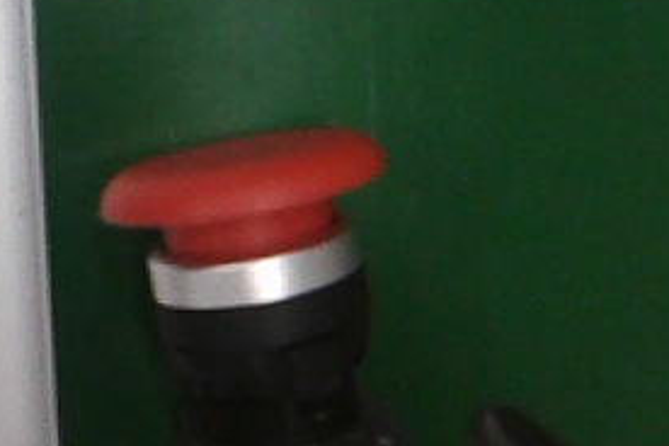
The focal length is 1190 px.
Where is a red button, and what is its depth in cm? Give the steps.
Pixel: (250, 197)
Edge pixels: (108, 221), (376, 176)
Size in the image = √((376 − 108)² + (221 − 176)²) = 272 px
Physical size ≈ 3.7 cm
Depth = focal length × physical size ÷ size in the image = 1190 × 3.7 ÷ 272 = 16.2 cm
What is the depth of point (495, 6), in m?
0.186
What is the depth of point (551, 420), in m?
0.194
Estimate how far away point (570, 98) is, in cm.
18.9
